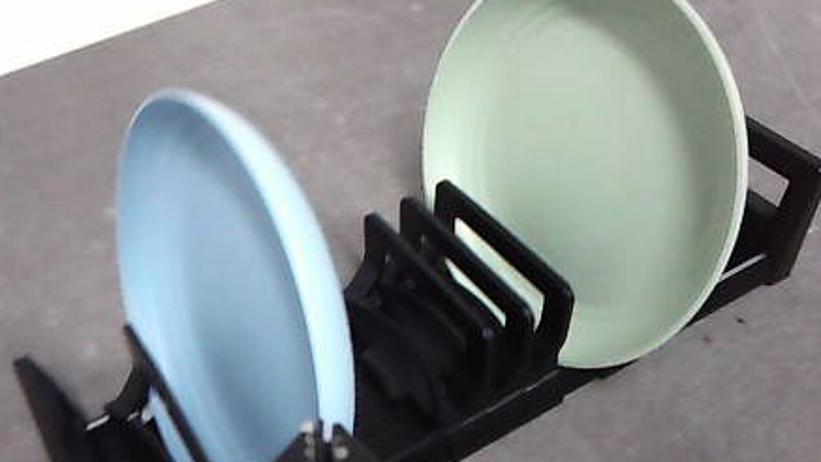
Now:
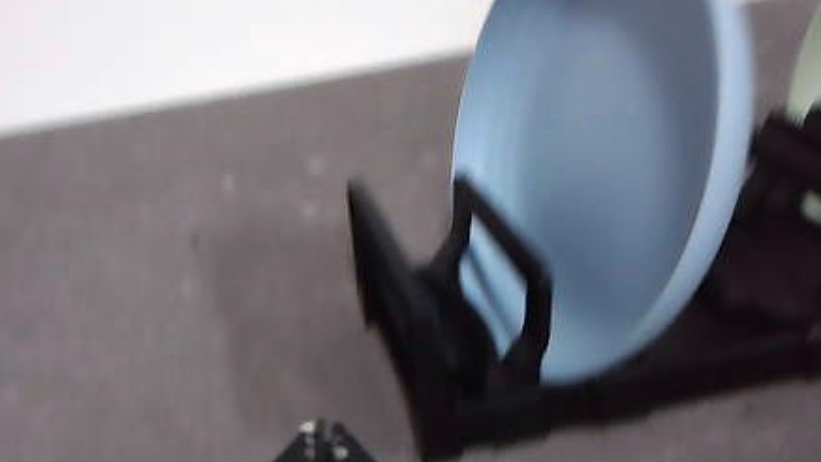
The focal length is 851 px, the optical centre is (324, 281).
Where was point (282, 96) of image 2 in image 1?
out of view
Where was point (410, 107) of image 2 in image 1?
[85, 131]
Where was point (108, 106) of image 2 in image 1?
out of view
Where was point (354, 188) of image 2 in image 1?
[20, 358]
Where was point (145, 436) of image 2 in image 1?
out of view
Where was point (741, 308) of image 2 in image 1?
[396, 398]
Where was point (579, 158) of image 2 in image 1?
[232, 312]
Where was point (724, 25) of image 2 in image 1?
[310, 310]
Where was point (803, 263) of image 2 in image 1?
[442, 342]
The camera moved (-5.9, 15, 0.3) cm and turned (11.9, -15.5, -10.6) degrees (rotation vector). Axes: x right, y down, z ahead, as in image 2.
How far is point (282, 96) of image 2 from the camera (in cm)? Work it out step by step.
Match in image 1: out of view, so can't triangulate
Depth by eye ≈ 74.7 cm
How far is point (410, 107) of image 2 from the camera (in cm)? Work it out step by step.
Match in image 1: (85, 131)
Lens distortion: small
Without the rotation = (85, 131) rotated by (-11.9, 15.5, 10.6) degrees = (337, 293)
Disparity in y = 293 - 107 = 186 px
Pixels from centre = 293 - 281 = 12 px
Depth = (focal length · move down - pixels from centre · move ahead) / disparity = (851 · 15 - 12 · 0.3) / 186 = (12765 - 3.6) / 186 = 12761.4 / 186 = 68.6 cm
